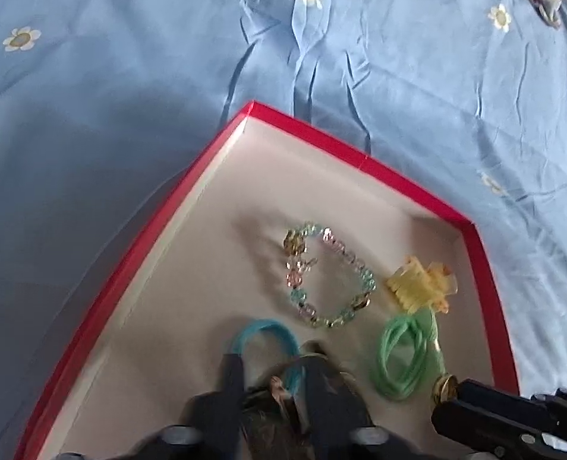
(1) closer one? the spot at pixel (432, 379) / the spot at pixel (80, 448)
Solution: spot at pixel (80, 448)
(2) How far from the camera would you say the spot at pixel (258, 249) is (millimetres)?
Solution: 193
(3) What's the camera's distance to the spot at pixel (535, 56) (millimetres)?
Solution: 447
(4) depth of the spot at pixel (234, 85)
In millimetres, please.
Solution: 349
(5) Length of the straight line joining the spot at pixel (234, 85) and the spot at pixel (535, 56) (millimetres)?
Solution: 494
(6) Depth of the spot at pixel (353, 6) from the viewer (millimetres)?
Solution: 387
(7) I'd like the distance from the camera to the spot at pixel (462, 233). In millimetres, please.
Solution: 287
